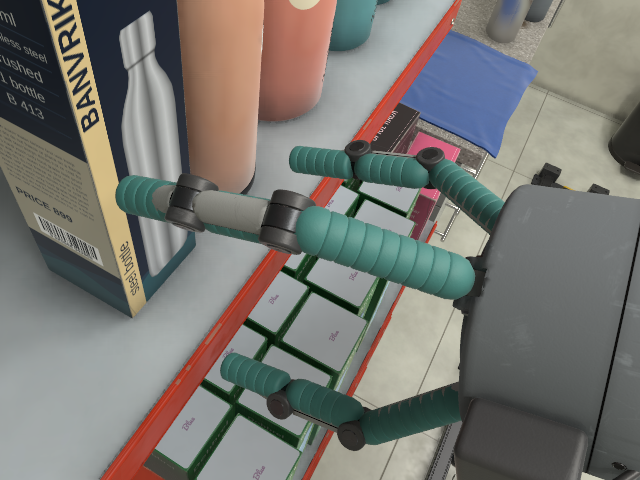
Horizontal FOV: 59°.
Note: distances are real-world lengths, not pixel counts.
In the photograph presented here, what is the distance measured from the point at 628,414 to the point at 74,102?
0.25 m

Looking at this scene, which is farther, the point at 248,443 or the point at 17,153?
the point at 248,443

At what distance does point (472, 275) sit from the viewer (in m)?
0.18

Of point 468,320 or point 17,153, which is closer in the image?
point 468,320

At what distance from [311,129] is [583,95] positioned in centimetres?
246.1

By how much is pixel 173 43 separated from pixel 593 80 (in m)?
2.67

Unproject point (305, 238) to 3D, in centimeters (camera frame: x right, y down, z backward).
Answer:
(-0.5, 0.0, -17.6)

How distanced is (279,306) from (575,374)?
0.48 meters

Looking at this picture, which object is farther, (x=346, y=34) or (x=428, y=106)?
(x=428, y=106)

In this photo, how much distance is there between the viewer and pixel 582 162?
94.68 inches

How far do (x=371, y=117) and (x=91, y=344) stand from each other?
339 mm

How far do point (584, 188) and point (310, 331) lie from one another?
2044 mm

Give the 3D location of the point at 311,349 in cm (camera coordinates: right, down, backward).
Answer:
(-0.9, 11.8, -60.4)

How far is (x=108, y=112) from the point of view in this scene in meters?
0.28

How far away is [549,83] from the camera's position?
104.31 inches

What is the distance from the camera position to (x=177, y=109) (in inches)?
13.17

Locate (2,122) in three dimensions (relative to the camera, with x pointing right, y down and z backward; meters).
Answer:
(-0.167, -0.062, -0.296)

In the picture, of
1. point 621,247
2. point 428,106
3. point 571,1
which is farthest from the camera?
point 571,1

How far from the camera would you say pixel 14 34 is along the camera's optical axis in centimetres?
23.5

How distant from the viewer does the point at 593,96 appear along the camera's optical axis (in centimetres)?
259.4

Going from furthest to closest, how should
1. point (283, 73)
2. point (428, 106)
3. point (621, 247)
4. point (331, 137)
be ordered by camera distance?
point (428, 106)
point (331, 137)
point (283, 73)
point (621, 247)

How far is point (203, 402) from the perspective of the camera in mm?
555

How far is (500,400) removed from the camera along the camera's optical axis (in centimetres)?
18.3
